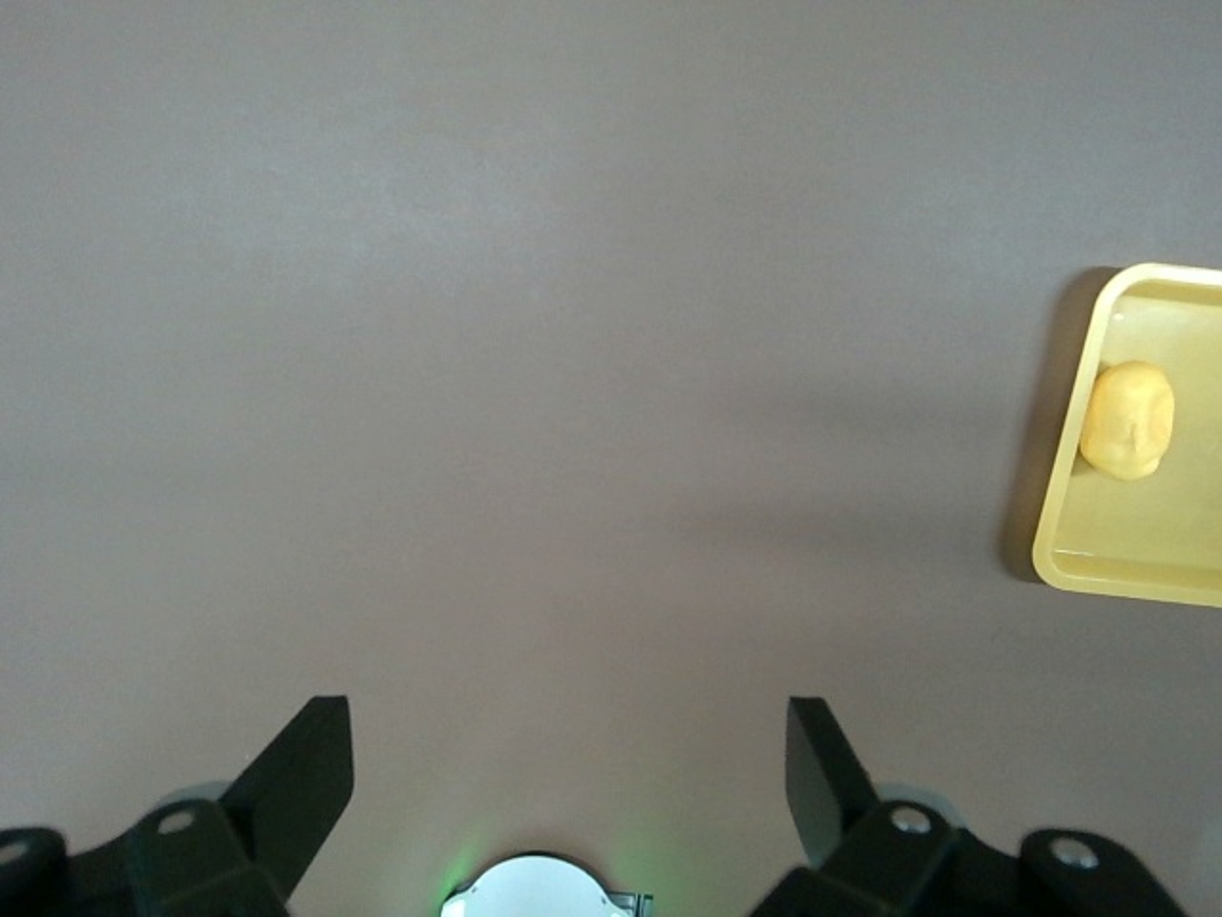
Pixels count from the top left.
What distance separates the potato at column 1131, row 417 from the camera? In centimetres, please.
55.3
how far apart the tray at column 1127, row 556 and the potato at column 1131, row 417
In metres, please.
0.139
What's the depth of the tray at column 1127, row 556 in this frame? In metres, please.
0.621
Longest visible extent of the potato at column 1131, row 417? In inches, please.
3.5
